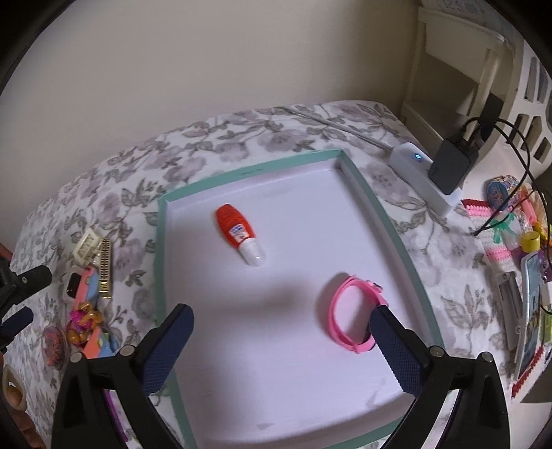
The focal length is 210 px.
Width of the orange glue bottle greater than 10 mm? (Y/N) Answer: Y
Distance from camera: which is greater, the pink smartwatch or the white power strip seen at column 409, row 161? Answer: the white power strip
